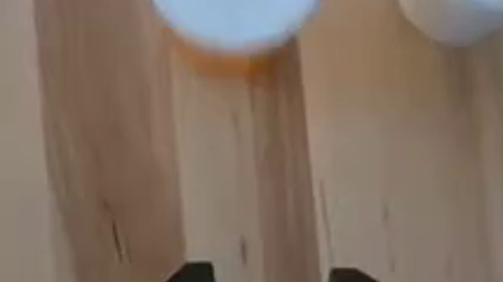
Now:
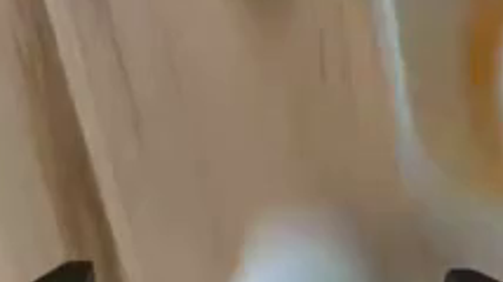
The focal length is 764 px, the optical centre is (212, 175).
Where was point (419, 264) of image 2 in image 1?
out of view
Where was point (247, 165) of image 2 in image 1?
out of view
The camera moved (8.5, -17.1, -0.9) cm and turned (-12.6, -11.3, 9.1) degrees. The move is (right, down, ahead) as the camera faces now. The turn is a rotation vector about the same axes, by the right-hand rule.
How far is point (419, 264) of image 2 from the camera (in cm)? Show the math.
Match in image 1: out of view, so can't triangulate
Depth by eye ≈ 22.0 cm
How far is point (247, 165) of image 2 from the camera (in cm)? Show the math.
Match in image 1: out of view, so can't triangulate
Depth by eye ≈ 22.3 cm
